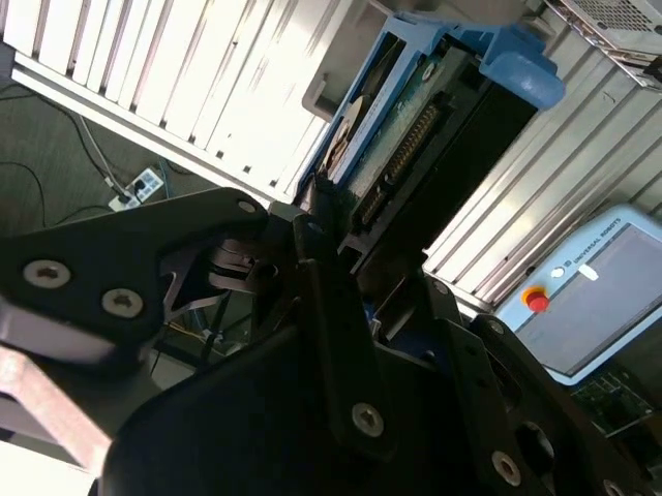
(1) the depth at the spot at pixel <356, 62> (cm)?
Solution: Maybe 47.6 cm.
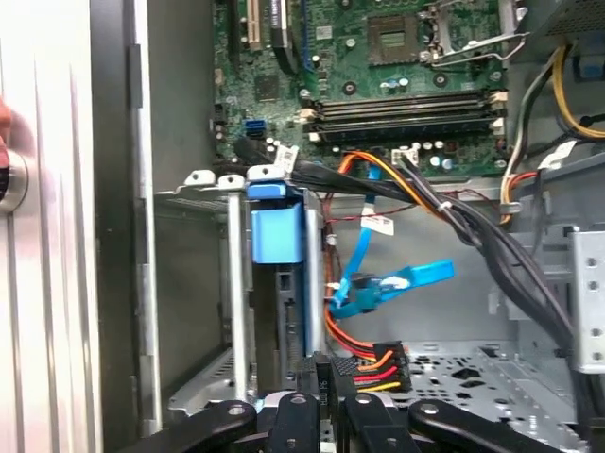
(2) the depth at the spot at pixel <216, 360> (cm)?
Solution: Maybe 27.5 cm.
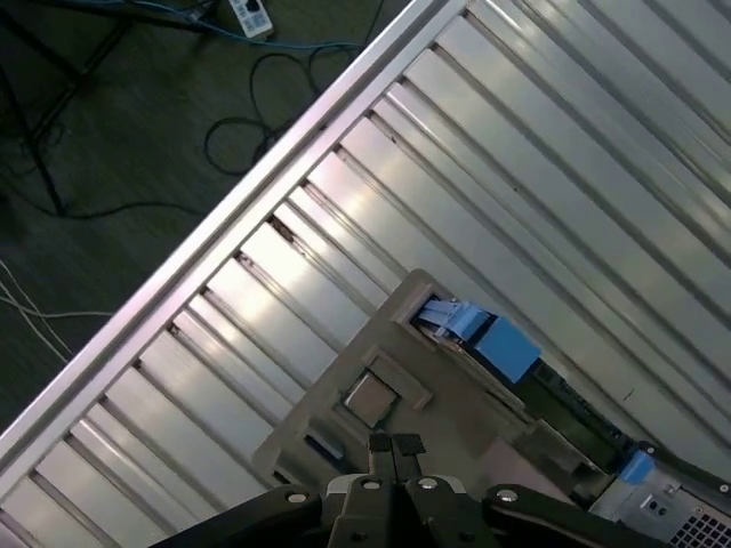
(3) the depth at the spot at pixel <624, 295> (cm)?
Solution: Maybe 38.1 cm.
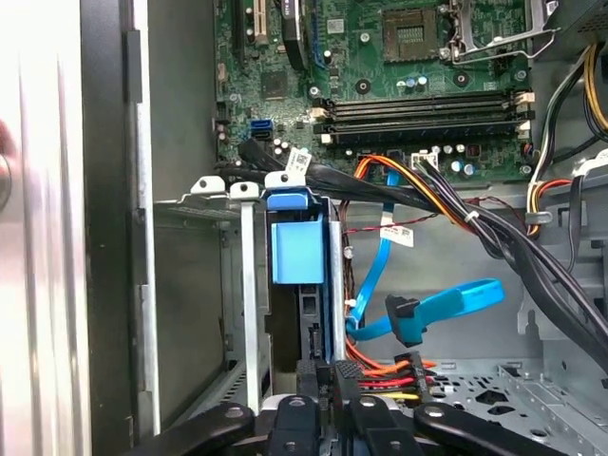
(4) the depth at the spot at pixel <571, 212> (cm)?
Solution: Maybe 21.9 cm.
